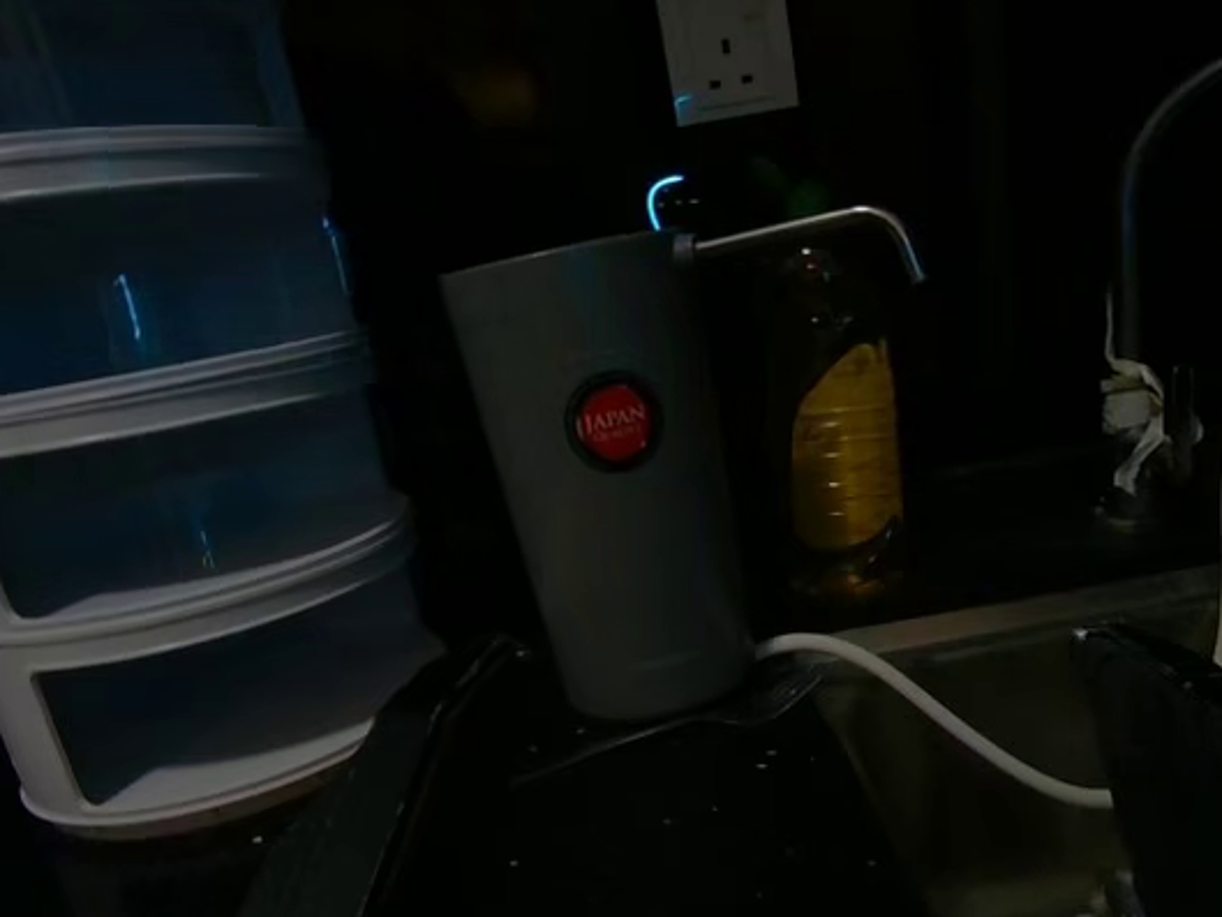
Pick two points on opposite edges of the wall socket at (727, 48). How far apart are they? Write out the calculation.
True size ≈ 7.9 cm
Edges: (668, 58), (789, 38)
Apparent size = √((789 - 668)² + (58 - 38)²) = 123 px
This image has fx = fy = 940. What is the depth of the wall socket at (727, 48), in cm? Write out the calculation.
Distance = focal length × true size / apparent size = 940 × 7.9 / 123 = 60.4 cm
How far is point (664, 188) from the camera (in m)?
0.616
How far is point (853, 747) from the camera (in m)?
0.550
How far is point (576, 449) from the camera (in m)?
0.444
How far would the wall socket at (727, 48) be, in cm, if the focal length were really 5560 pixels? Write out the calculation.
Distance = focal length × true size / apparent size = 5560 × 7.9 / 123 = 357.1 cm
